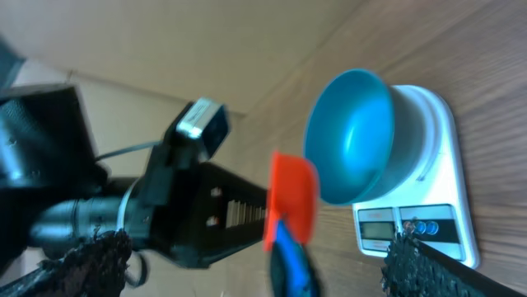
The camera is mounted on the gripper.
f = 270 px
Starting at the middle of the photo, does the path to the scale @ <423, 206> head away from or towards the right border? towards
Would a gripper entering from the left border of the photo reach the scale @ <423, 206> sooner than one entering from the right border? no
